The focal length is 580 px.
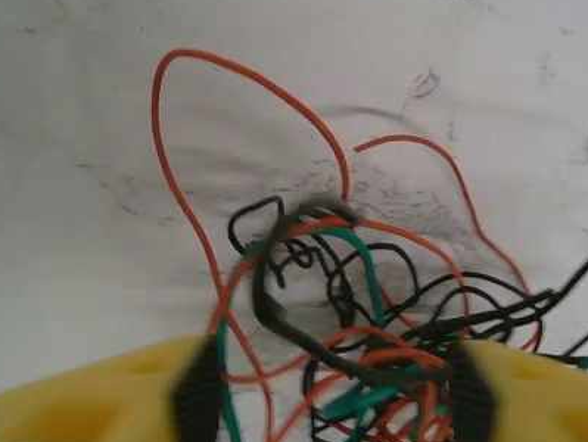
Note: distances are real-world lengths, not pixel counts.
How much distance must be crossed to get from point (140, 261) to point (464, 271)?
11.3 cm

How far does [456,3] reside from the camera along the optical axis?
202mm

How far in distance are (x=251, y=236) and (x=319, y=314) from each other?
0.112ft

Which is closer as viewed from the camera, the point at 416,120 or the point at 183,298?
the point at 183,298

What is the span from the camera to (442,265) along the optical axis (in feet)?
0.67

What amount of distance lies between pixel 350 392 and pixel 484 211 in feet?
0.27

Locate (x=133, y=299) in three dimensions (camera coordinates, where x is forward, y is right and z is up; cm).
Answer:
(16.6, -4.5, -2.2)

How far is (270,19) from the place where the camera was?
177 millimetres

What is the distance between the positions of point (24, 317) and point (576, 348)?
0.658 feet

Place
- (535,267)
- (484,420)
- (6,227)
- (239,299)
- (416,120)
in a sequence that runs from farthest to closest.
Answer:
(535,267) > (416,120) > (239,299) > (6,227) > (484,420)

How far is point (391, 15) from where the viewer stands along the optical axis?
0.631 ft

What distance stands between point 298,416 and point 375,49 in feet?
0.40

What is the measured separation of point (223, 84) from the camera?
17.3 centimetres

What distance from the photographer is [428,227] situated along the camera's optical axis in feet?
0.66

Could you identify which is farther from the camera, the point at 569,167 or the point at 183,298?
the point at 569,167

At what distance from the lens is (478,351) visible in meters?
0.09

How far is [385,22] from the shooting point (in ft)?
0.63

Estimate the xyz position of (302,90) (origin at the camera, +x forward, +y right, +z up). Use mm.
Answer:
(182, 3, 42)

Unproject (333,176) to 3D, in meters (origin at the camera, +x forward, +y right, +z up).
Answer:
(0.187, 0.013, 0.015)

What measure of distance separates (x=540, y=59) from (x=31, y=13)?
17.8 centimetres

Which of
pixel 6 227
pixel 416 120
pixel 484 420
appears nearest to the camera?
pixel 484 420

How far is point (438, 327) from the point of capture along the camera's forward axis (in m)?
0.20

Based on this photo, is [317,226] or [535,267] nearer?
[317,226]
